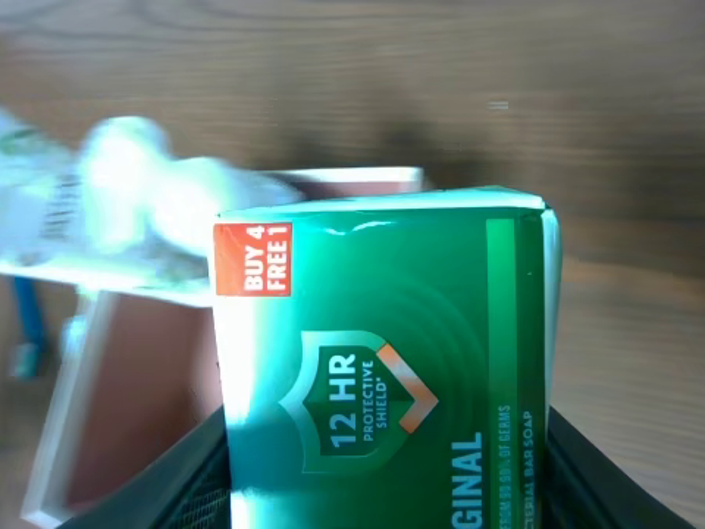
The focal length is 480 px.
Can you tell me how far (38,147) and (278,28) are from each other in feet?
0.816

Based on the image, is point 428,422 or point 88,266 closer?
point 428,422

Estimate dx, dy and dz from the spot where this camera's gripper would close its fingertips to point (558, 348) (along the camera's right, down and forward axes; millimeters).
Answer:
(104, 11, 152)

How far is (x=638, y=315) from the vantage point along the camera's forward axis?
0.234 m

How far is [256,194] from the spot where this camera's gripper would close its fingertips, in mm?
156

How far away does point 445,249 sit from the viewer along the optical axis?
0.065 meters

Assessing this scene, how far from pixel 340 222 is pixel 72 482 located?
0.287 meters

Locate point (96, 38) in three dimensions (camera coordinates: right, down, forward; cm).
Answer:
(-27.3, -24.1, 52.5)

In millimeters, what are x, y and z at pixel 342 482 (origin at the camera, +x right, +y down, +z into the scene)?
(-1, 32, 70)

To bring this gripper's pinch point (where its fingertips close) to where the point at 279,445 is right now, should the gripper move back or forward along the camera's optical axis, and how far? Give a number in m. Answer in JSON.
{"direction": "back", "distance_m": 0.024}

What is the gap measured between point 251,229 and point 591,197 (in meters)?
0.242

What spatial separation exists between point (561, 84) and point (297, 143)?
18.9cm

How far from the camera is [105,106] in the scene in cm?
48.7

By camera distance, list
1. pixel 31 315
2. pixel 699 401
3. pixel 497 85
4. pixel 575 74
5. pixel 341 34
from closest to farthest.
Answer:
pixel 699 401
pixel 575 74
pixel 497 85
pixel 341 34
pixel 31 315

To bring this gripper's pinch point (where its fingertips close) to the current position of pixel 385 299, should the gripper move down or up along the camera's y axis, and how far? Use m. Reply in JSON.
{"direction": "up", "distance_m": 0.030}

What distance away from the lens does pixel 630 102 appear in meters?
0.261

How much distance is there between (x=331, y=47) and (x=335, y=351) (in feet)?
1.165

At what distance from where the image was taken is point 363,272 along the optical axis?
0.067 metres

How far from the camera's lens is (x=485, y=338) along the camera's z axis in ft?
0.214

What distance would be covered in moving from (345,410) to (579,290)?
219 mm

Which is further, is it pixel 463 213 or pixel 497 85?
pixel 497 85

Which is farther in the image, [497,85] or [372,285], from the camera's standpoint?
[497,85]

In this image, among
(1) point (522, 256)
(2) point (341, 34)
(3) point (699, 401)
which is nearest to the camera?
(1) point (522, 256)

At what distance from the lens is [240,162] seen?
1.263 feet

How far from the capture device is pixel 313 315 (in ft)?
0.226

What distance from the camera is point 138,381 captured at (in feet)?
1.017

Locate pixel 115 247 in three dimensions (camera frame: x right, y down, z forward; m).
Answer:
(-0.116, -0.008, 0.242)
